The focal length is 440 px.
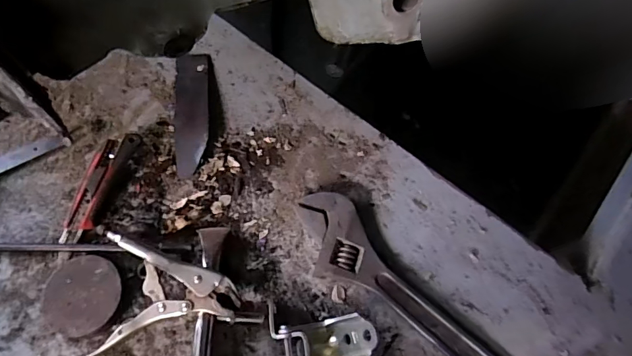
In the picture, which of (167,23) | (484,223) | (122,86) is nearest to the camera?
(167,23)

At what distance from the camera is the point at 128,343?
1.577ft

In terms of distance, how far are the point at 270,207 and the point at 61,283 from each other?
0.797ft

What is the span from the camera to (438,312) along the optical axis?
0.501m

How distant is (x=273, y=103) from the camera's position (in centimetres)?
61.4

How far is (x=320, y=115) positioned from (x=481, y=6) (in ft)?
2.421

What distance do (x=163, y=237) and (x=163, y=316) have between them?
0.094m

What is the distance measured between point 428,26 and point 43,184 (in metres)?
1.007

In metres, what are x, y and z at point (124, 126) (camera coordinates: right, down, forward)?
(-0.257, -0.069, 0.590)

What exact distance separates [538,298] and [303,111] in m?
0.367

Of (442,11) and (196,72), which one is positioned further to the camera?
(442,11)

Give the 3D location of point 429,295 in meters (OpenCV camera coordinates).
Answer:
(0.128, 0.132, 0.512)

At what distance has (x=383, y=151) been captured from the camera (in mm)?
593

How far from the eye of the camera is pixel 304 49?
4.374ft

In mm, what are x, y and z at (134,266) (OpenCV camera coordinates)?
(-209, 101, 514)

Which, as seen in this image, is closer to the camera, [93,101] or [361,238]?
[361,238]

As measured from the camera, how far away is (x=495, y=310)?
0.515 metres

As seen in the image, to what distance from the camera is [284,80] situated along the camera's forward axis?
2.076 ft

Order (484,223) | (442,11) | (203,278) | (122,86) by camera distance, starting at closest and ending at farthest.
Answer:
(203,278) < (484,223) < (122,86) < (442,11)

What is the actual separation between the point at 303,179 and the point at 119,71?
12.32 inches

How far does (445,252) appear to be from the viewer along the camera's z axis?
0.535 metres

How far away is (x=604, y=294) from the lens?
0.528m

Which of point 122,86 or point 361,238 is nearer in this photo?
point 361,238
